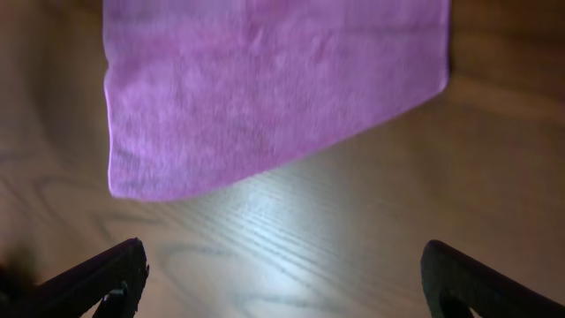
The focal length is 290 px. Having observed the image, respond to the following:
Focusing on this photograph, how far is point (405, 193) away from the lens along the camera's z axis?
207 millimetres

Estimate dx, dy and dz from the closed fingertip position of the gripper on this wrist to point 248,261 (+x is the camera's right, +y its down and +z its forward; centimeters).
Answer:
(-2.9, 6.1, 17.0)

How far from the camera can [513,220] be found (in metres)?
0.19

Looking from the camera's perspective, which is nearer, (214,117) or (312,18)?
(312,18)

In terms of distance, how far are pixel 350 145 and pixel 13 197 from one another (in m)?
0.45

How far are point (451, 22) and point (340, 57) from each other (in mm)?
72

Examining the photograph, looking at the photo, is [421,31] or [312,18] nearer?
[421,31]

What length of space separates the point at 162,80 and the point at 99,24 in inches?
3.93

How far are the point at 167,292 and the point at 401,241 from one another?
248mm

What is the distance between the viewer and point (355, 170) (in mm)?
218

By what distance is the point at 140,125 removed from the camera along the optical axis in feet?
0.93

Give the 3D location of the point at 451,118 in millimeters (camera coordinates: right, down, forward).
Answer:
(115, -26, 190)

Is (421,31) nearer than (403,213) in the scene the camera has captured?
Yes

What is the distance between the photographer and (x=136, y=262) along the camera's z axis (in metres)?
0.09

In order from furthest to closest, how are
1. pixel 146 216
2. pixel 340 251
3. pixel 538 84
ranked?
pixel 146 216, pixel 340 251, pixel 538 84

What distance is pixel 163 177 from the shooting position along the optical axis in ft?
0.91

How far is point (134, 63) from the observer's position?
272 mm

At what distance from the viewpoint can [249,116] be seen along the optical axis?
0.24 m

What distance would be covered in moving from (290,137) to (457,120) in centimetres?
11.5

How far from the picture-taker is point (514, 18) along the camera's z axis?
0.17 m

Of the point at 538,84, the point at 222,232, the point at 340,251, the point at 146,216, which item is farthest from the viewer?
the point at 146,216

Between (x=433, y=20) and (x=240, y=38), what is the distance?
0.452 ft

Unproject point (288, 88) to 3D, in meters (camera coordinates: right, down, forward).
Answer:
(0.006, -0.053, 0.219)

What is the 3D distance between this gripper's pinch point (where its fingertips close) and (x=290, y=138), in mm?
137

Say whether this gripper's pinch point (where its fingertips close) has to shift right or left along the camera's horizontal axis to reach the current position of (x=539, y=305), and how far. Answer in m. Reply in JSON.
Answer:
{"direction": "right", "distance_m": 0.053}

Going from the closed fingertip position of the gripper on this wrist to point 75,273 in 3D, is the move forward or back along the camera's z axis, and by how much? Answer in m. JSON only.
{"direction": "back", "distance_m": 0.028}

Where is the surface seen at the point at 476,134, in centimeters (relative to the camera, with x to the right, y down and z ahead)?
(12.9, -1.5, 18.6)
